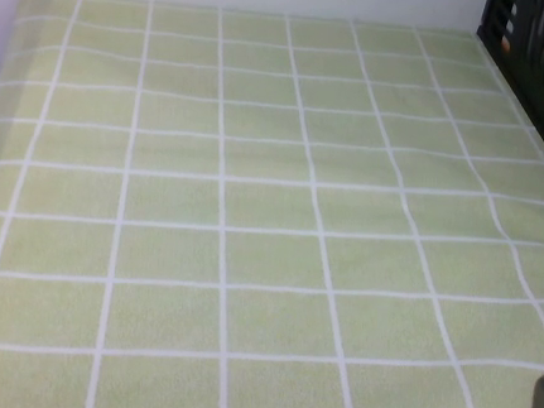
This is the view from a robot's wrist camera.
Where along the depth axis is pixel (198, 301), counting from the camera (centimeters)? 32.5 cm.
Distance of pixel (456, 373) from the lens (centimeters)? 31.0 cm.
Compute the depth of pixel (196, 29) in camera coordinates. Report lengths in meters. 0.538 m.
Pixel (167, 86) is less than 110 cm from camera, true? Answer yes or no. Yes.
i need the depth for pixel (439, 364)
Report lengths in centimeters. 31.3 cm.
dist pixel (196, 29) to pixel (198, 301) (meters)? 0.268 m.
